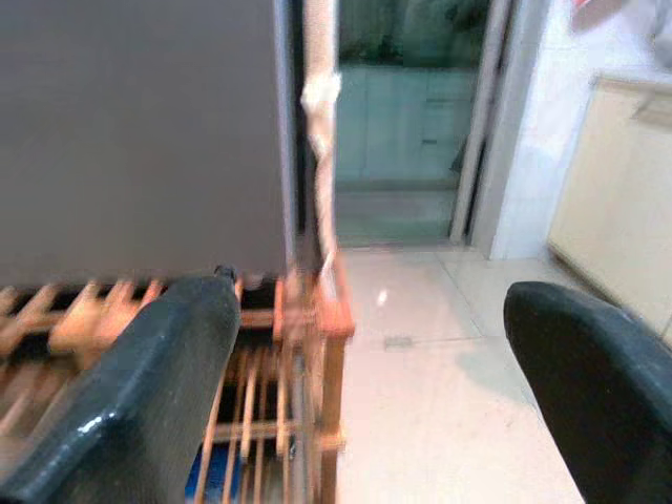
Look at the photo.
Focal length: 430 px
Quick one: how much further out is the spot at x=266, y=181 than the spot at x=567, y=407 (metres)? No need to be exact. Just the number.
0.31

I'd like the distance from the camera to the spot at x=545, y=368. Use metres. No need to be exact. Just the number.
0.09

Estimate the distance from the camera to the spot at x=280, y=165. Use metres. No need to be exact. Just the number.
0.38

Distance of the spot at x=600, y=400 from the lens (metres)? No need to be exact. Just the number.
0.07

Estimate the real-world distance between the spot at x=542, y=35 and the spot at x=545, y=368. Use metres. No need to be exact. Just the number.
1.51

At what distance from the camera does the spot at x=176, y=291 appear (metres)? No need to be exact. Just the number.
0.08

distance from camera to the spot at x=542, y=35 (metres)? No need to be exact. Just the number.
1.30

